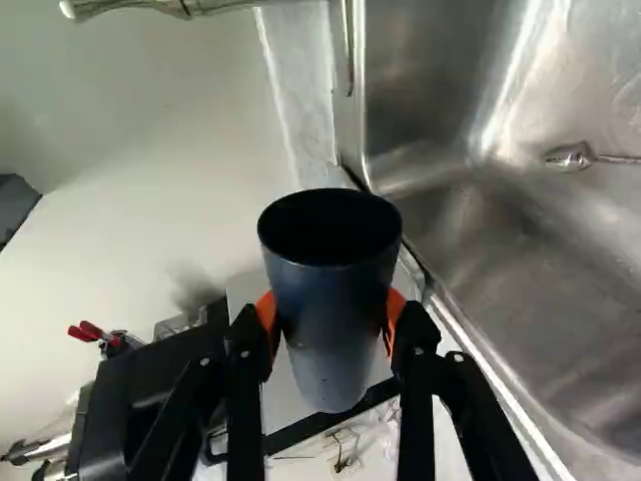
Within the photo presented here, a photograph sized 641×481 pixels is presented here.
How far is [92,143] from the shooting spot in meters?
0.373

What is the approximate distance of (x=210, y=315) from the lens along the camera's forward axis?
57.7cm

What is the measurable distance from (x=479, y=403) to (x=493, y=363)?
180 mm

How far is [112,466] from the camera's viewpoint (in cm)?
39.2

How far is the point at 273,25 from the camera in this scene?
335 mm

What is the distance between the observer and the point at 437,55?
11.83 inches

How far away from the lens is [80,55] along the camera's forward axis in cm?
30.2

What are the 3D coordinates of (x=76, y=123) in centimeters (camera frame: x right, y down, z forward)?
(-38.0, -19.0, 34.9)

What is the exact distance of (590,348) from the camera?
8.33 inches

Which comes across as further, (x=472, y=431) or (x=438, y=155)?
(x=438, y=155)

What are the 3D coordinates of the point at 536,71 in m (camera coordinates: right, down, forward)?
(0.254, -0.219, 0.285)

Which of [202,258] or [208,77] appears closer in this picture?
[208,77]

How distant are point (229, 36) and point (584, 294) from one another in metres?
0.560

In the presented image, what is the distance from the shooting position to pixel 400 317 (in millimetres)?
143

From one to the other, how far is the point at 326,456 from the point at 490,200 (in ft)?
2.695

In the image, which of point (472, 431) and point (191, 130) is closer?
point (472, 431)

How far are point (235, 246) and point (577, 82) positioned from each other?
0.655 m
